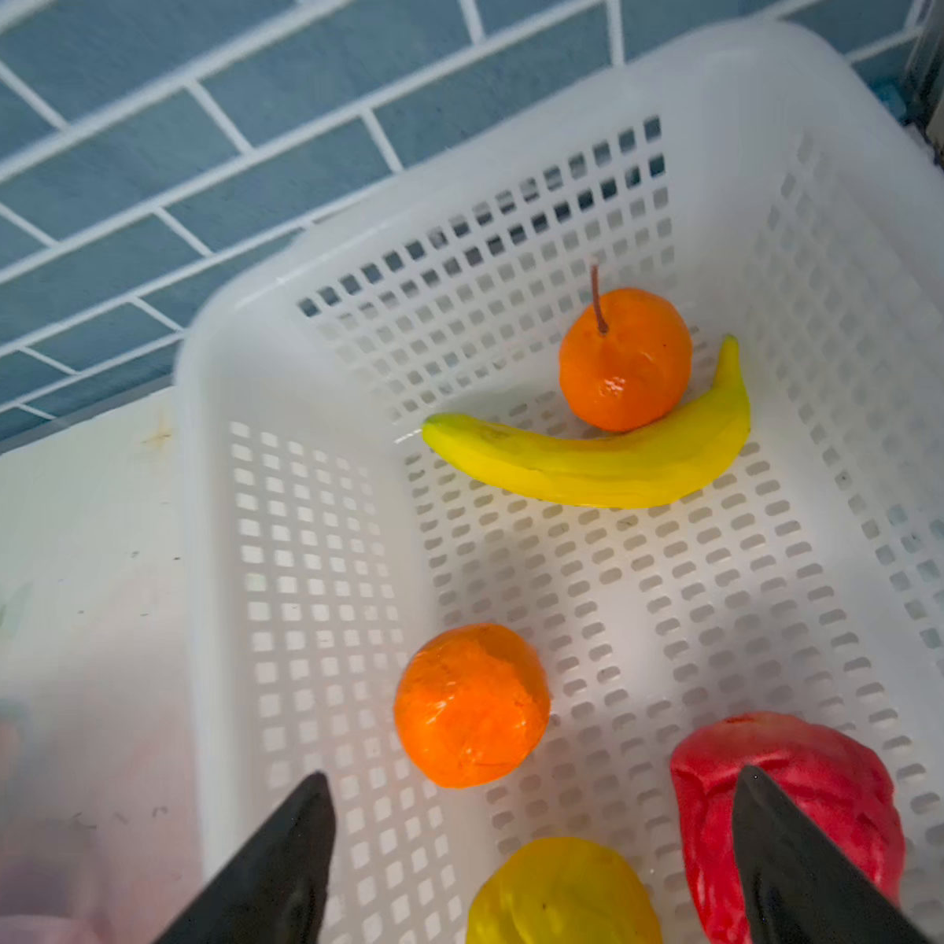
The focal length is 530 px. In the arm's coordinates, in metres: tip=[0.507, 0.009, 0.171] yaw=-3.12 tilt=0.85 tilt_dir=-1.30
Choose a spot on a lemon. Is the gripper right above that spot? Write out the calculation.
Lemon: pixel (560, 890)
Spot straight below the gripper: (611, 738)
Error right in the image ≈ -0.012 m
Error up in the image ≈ -0.039 m
Image right, in the arm's axes = (cos(yaw), sin(yaw)) = (cos(-3.12), sin(-3.12)) = (-1.000, -0.022)
Image up, in the arm's axes = (-sin(yaw), cos(yaw)) = (0.022, -1.000)
Move = error right · image right + error up · image up = -0.012 · (-1.000, -0.022) + (-0.039) · (0.022, -1.000) = (0.011, 0.039) m
Target = tip + move = (0.507, 0.009) + (0.011, 0.039) = (0.518, 0.048) m
Distance to move = √(0.011² + 0.039²) = 0.041 m
Lined up (within 0.02 m)? 0.041 ≥ 0.02, so no
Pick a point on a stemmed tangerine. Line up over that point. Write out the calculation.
Stemmed tangerine: pixel (623, 359)
Spot straight below the gripper: (611, 738)
Error right in the image ≈ 0.019 m
Error up in the image ≈ 0.142 m
Image right, in the arm's axes = (cos(yaw), sin(yaw)) = (cos(-3.12), sin(-3.12)) = (-1.000, -0.022)
Image up, in the arm's axes = (-sin(yaw), cos(yaw)) = (0.022, -1.000)
Move = error right · image right + error up · image up = 0.019 · (-1.000, -0.022) + 0.142 · (0.022, -1.000) = (-0.016, -0.142) m
Target = tip + move = (0.507, 0.009) + (-0.016, -0.142) = (0.491, -0.133) m
Distance to move = √((-0.016)² + (-0.142)²) = 0.143 m
Lined up already (within 0.02 m)? 0.143 ≥ 0.02, so no
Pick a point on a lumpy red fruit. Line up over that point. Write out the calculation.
Lumpy red fruit: pixel (820, 768)
Spot straight below the gripper: (611, 738)
Error right in the image ≈ 0.068 m
Error up in the image ≈ -0.004 m
Image right, in the arm's axes = (cos(yaw), sin(yaw)) = (cos(-3.12), sin(-3.12)) = (-1.000, -0.022)
Image up, in the arm's axes = (-sin(yaw), cos(yaw)) = (0.022, -1.000)
Move = error right · image right + error up · image up = 0.068 · (-1.000, -0.022) + (-0.004) · (0.022, -1.000) = (-0.068, 0.003) m
Target = tip + move = (0.507, 0.009) + (-0.068, 0.003) = (0.439, 0.012) m
Distance to move = √((-0.068)² + 0.003²) = 0.068 m
Lined up already (within 0.02 m)? 0.068 ≥ 0.02, so no
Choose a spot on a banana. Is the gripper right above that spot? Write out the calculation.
Banana: pixel (591, 466)
Spot straight below the gripper: (611, 738)
Error right in the image ≈ 0.002 m
Error up in the image ≈ 0.103 m
Image right, in the arm's axes = (cos(yaw), sin(yaw)) = (cos(-3.12), sin(-3.12)) = (-1.000, -0.022)
Image up, in the arm's axes = (-sin(yaw), cos(yaw)) = (0.022, -1.000)
Move = error right · image right + error up · image up = 0.002 · (-1.000, -0.022) + 0.103 · (0.022, -1.000) = (0.000, -0.103) m
Target = tip + move = (0.507, 0.009) + (0.000, -0.103) = (0.507, -0.094) m
Distance to move = √(0.000² + (-0.103)²) = 0.103 m
Lined up (within 0.02 m)? 0.103 ≥ 0.02, so no
